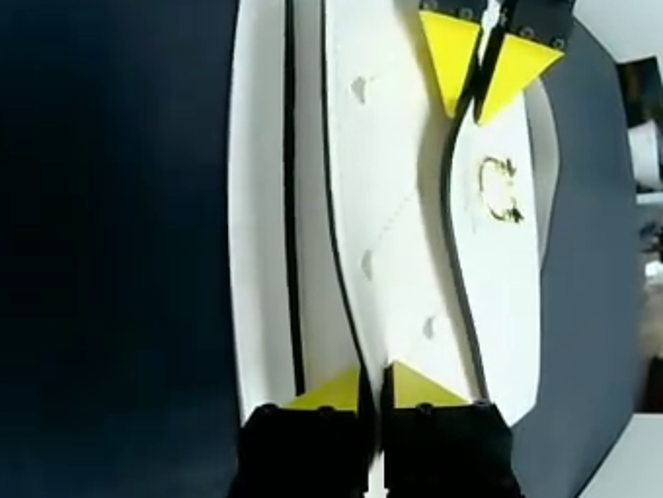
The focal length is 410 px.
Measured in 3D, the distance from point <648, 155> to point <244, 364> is 255.3 centimetres.
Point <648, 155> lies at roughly 182.2 centimetres from the camera.
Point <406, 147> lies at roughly 12.3 centimetres from the camera.
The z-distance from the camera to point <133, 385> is 11.8 centimetres.
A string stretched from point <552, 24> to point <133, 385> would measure 18.2 centimetres.
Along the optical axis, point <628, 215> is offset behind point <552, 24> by 35.7 centimetres.
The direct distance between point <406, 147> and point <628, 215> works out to 51.8 centimetres.
